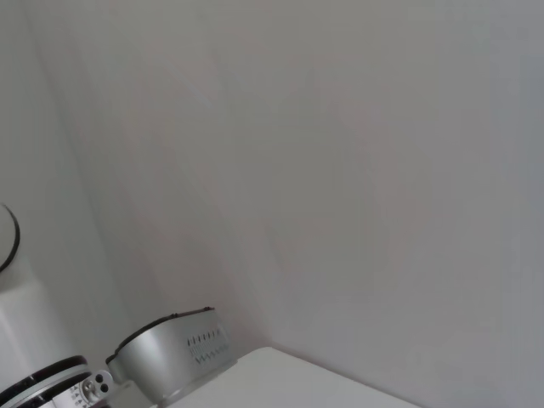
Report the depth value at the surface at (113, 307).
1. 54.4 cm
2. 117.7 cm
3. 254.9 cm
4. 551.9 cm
2.
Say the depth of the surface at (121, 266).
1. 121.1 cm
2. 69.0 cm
1.
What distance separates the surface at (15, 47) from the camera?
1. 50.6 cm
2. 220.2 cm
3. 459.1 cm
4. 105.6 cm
4.
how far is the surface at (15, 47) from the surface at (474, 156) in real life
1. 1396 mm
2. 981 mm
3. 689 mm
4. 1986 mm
2.
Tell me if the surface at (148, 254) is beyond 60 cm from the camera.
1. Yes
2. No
1.
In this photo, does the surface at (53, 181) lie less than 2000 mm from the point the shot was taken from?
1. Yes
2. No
1.
